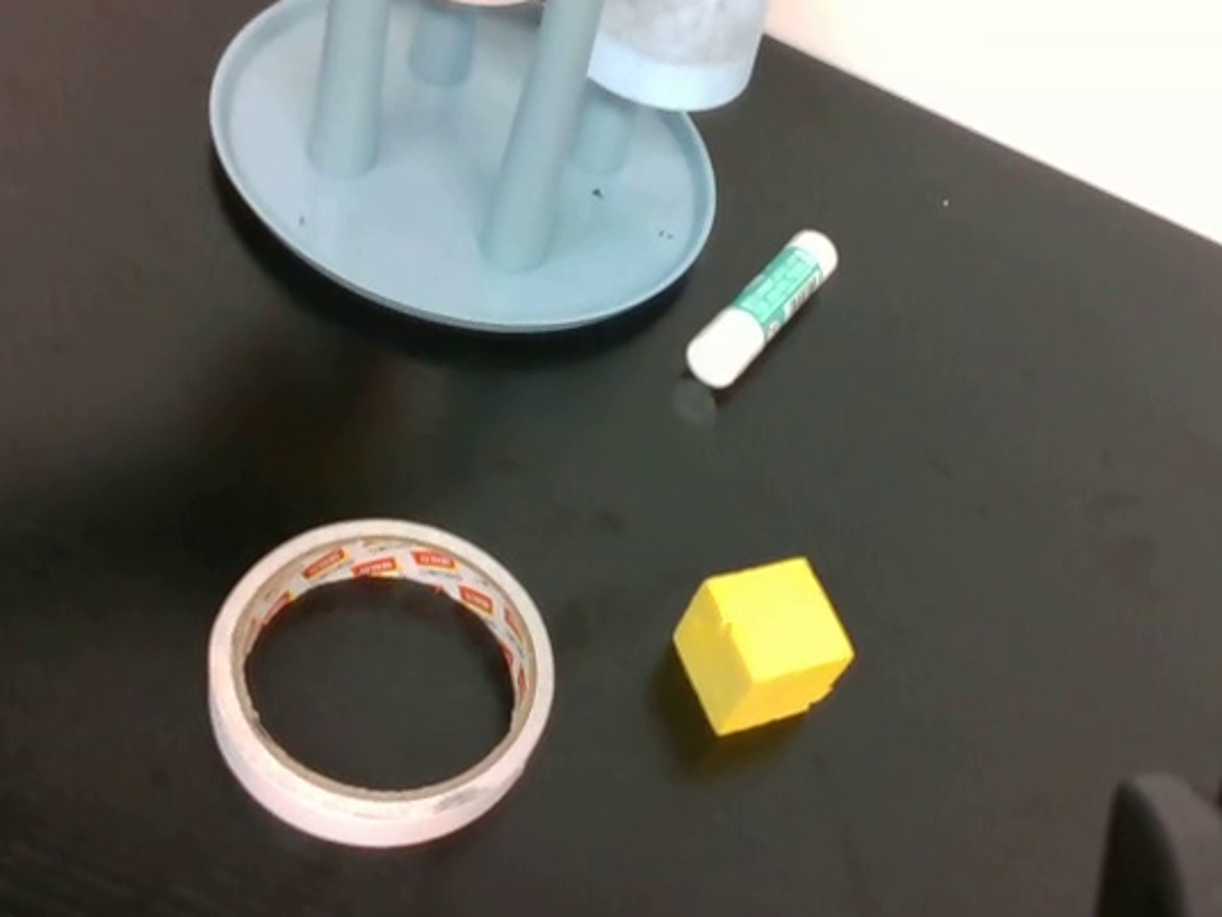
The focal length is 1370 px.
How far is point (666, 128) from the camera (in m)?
0.539
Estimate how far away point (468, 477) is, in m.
0.426
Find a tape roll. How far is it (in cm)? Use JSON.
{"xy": [320, 806], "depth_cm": 34.0}
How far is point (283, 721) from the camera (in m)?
0.364
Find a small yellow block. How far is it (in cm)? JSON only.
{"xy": [764, 648], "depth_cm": 38.3}
